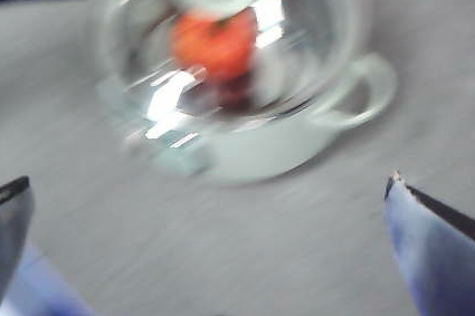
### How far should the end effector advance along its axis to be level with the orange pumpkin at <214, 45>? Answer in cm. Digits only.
33.4

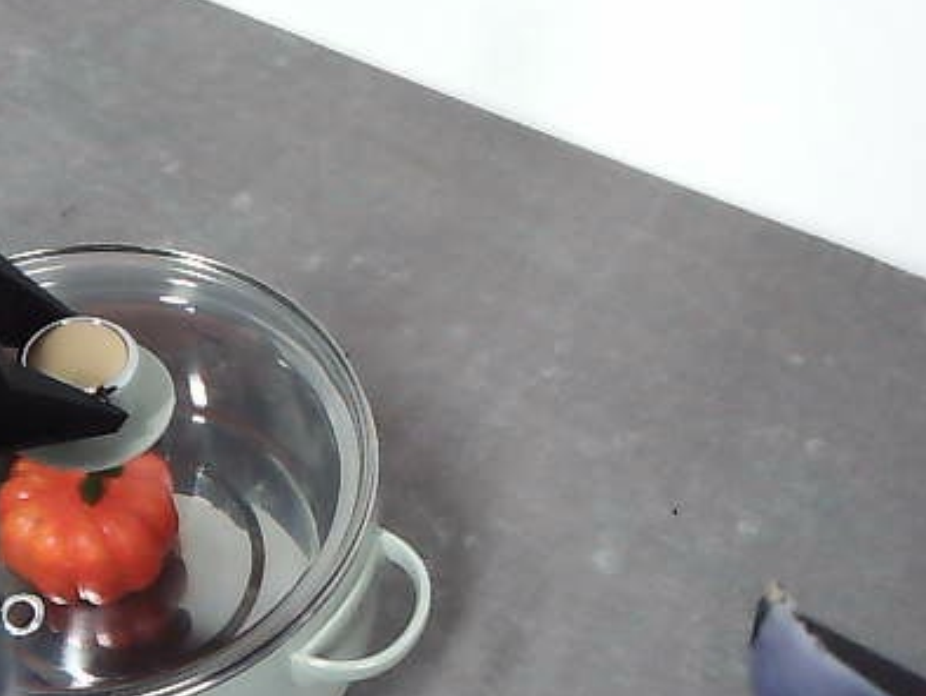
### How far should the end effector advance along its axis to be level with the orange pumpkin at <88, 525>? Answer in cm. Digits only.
30.1

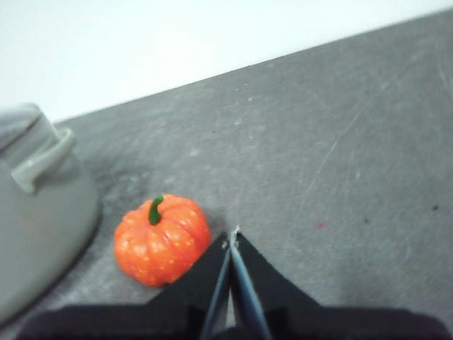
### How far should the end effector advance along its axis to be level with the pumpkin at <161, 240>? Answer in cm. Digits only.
11.3

